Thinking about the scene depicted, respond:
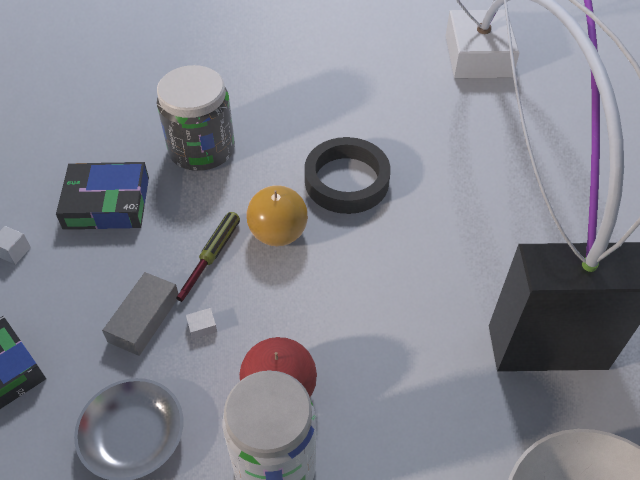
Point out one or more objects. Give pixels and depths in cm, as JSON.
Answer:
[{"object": "jar", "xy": [196, 117], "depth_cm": 81.3}]

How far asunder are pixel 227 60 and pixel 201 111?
9.03 inches

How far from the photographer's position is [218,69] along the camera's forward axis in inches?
39.28

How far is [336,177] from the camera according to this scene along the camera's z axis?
87.6 centimetres

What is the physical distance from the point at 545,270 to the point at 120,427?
41.3cm

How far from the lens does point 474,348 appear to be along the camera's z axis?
0.73 metres

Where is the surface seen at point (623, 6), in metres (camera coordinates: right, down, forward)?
(0.457, -0.352, 1.088)

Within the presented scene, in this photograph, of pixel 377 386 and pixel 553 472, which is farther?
pixel 377 386

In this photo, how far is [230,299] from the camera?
0.77 meters

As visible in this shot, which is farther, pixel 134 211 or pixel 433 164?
pixel 433 164

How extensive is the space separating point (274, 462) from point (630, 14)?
2.890 feet

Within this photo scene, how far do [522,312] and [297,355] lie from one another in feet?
0.67

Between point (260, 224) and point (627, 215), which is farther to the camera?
point (627, 215)

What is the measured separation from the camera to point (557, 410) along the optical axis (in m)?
0.69

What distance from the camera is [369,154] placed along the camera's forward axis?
873 mm

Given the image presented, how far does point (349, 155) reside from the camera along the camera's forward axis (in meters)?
0.89

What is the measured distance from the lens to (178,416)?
26.40 inches

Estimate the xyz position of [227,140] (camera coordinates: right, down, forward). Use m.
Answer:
(-0.111, -0.119, 0.865)
